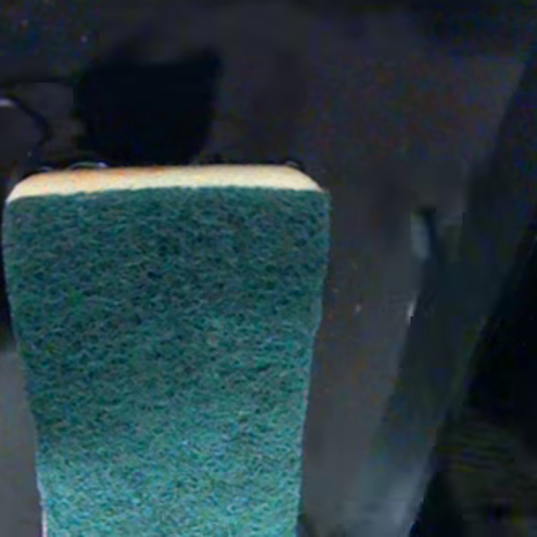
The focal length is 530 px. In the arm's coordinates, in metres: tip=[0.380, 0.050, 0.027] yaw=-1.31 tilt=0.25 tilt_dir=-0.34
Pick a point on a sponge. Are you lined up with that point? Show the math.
Sponge: pixel (163, 343)
Going straight down, the gripper lands at: (199, 432)
Gap right in the image ≈ -0.007 m
Gap up in the image ≈ 0.020 m
Image right, in the arm's axes = (cos(yaw), sin(yaw)) = (cos(-1.31), sin(-1.31)) = (0.258, -0.966)
Image up, in the arm's axes = (-sin(yaw), cos(yaw)) = (0.966, 0.258)
Move = gap right × image right + gap up × image up = -0.007 × (0.258, -0.966) + 0.020 × (0.966, 0.258) = (0.018, 0.012) m
Target = tip + move = (0.380, 0.050) + (0.018, 0.012) = (0.398, 0.062) m
Distance to move = √(0.018² + 0.012²) = 0.022 m
Lined up (within 0.02 m)? 0.022 ≥ 0.02, so no
